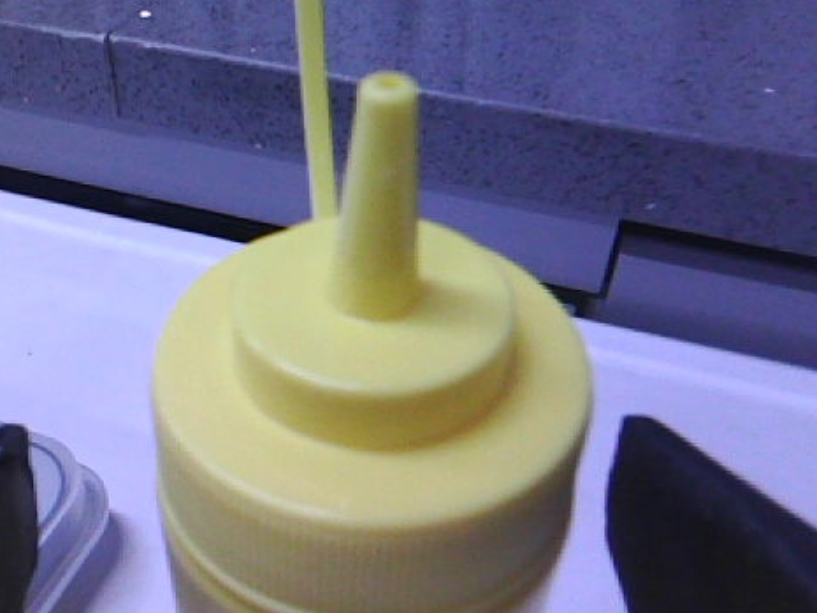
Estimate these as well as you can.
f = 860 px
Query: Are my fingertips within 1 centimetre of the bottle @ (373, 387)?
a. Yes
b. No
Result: b
